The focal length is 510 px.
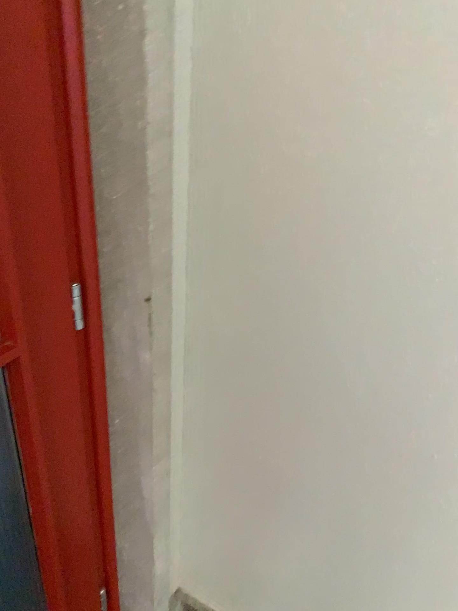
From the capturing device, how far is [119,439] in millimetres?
1103

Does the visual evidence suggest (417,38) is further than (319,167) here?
No

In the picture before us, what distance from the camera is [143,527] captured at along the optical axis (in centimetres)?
122

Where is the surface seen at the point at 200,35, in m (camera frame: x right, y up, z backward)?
(-0.05, 0.43, -0.83)

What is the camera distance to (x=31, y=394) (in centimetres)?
83

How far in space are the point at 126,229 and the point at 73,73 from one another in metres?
0.25

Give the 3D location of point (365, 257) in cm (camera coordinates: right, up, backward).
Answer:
(22, 7, -84)

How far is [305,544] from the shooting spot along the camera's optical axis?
117 cm

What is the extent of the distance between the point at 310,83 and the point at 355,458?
0.69m

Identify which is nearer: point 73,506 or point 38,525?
point 38,525

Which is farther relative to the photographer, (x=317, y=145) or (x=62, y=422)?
(x=62, y=422)

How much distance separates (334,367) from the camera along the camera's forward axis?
0.95m

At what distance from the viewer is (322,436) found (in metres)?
1.03

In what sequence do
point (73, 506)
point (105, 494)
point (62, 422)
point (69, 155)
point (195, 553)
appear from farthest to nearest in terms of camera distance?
point (195, 553) > point (105, 494) > point (73, 506) > point (62, 422) > point (69, 155)

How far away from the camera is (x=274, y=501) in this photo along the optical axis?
1.17m

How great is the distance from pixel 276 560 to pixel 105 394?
2.00ft

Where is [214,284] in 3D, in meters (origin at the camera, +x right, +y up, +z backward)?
(-0.03, 0.03, -1.02)

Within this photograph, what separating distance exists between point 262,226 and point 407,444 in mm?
476

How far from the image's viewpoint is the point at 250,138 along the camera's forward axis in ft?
2.82

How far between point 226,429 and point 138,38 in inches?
31.9

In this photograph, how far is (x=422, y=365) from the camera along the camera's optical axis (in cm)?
86

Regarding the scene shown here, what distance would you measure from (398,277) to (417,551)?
1.90 ft

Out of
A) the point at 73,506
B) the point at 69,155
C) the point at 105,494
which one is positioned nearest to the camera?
the point at 69,155
